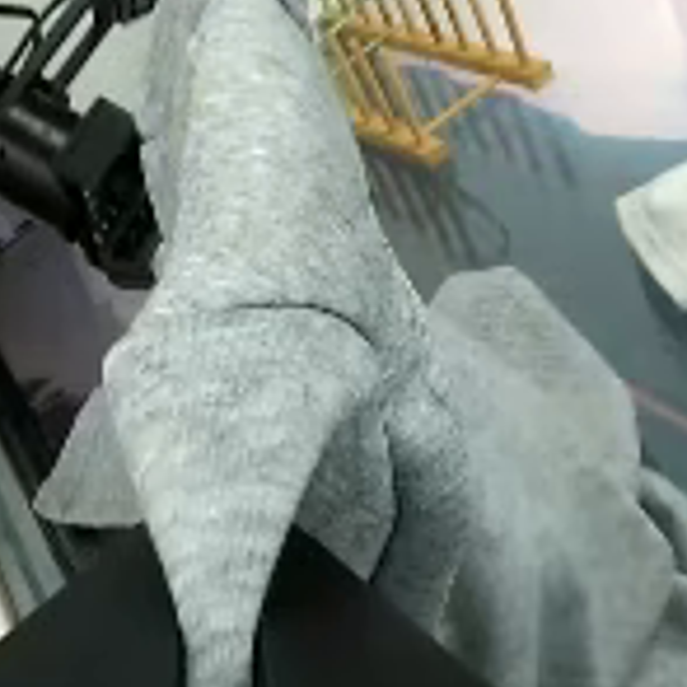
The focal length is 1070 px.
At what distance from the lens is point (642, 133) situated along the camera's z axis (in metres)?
0.776

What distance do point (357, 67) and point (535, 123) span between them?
0.266 metres

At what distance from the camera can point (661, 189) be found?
0.681 m

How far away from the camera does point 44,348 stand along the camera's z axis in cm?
91.2

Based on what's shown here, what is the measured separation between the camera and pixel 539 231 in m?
0.742

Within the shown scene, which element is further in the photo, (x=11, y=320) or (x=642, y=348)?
(x=11, y=320)

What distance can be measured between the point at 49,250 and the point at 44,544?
0.446 meters

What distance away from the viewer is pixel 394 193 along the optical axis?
85.6 centimetres

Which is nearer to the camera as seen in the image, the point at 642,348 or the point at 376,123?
the point at 642,348

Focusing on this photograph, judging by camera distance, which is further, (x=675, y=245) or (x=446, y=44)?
(x=446, y=44)

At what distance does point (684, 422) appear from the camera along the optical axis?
1.929 feet

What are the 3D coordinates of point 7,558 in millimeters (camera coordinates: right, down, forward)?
(-228, 147, 704)

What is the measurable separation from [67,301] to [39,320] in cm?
3.1

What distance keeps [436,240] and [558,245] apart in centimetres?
9.5

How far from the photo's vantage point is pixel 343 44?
1094mm

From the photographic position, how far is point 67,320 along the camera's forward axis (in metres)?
0.932

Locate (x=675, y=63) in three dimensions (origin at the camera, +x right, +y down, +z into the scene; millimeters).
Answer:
(237, -202, 825)

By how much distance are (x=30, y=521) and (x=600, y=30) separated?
59.5 centimetres

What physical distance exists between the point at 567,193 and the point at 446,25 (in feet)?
1.041

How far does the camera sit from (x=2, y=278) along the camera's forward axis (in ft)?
3.482

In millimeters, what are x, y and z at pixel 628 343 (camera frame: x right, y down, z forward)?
(160, 1, 634)
